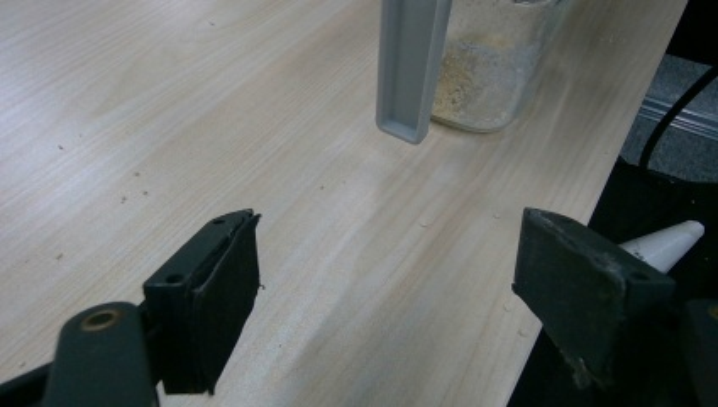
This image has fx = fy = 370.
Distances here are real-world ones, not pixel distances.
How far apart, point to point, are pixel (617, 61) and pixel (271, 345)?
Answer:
243mm
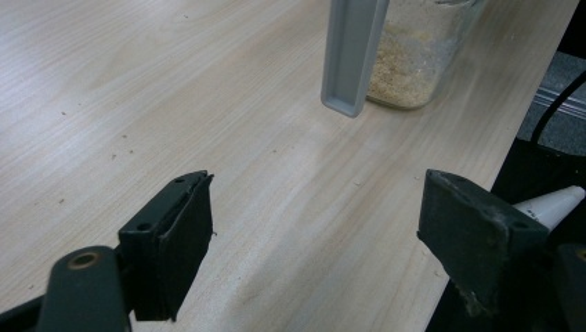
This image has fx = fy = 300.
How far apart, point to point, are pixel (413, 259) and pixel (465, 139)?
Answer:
83mm
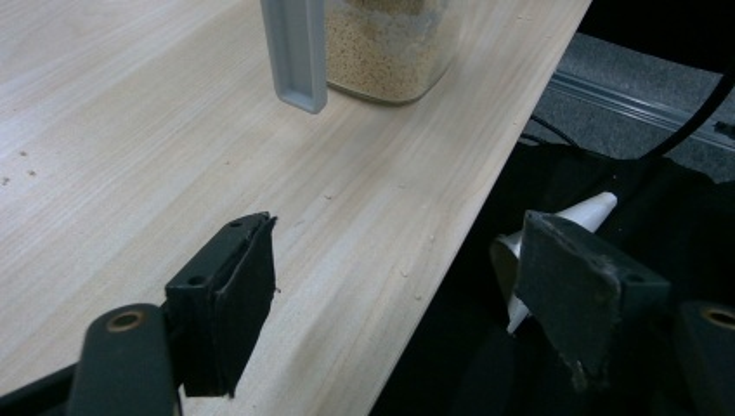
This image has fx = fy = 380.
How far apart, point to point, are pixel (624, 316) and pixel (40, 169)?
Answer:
218mm
